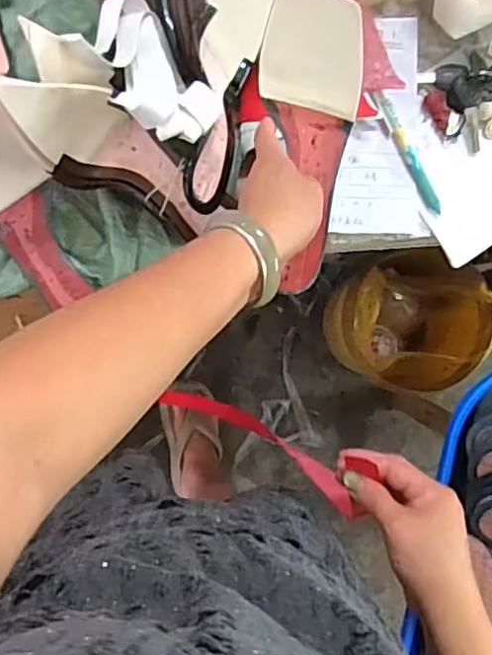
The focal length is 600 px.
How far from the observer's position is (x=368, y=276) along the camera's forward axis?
1096 millimetres

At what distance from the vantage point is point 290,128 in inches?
20.35

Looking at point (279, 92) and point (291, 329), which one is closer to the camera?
point (279, 92)

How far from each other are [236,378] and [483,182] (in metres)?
0.817

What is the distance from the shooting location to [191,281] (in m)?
0.354

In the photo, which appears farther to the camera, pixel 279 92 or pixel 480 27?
pixel 480 27

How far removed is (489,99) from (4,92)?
444 millimetres

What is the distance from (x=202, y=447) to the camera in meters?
1.221

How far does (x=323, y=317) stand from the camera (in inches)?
53.21

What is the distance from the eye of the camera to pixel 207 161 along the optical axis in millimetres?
500

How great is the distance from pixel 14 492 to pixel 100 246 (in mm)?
369

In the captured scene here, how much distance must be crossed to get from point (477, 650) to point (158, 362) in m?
0.278

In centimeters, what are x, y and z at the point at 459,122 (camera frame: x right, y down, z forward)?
(21.0, -20.1, 58.8)

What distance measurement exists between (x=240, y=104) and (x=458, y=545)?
1.444ft

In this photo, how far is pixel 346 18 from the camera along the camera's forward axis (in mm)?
466

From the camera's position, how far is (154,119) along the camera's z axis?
1.456 ft

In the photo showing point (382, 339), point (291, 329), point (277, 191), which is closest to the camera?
point (277, 191)

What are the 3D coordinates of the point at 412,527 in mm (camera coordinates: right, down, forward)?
(117, 141, 419)

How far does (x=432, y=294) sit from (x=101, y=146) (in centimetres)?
86.1

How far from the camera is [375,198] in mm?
582

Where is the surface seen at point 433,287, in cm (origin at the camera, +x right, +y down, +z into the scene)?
(37.8, -8.1, 120.5)

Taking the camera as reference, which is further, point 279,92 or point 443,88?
point 443,88

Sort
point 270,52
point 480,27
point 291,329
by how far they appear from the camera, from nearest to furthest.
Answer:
point 270,52 < point 480,27 < point 291,329
